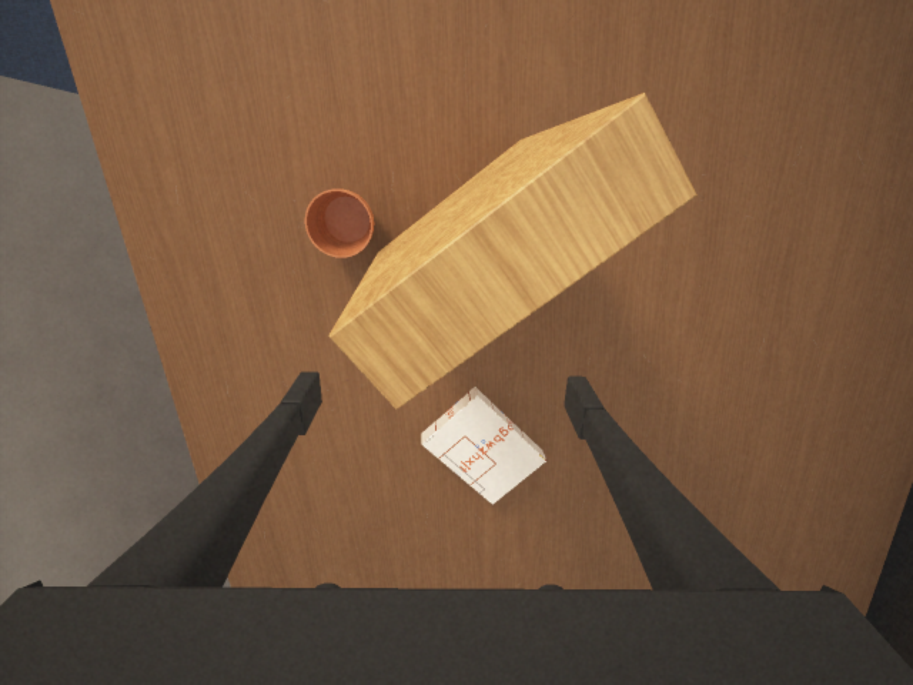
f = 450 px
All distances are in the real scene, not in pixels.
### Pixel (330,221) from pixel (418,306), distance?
around 219 millimeters

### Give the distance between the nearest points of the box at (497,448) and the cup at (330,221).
around 159 millimeters

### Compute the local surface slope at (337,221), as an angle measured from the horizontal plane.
around 0 degrees

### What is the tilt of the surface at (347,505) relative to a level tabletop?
around 0 degrees

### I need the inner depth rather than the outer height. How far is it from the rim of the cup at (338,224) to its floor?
around 38 millimeters

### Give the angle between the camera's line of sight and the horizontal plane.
around 70 degrees

